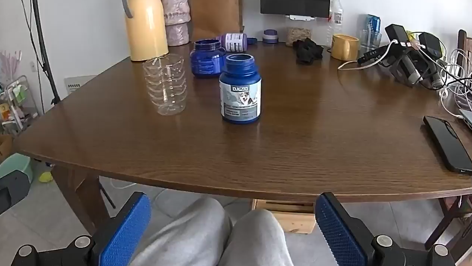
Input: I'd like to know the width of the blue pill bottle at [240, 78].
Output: Maybe 2.4 inches.
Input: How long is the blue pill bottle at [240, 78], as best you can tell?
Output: Somewhere around 4.2 inches.
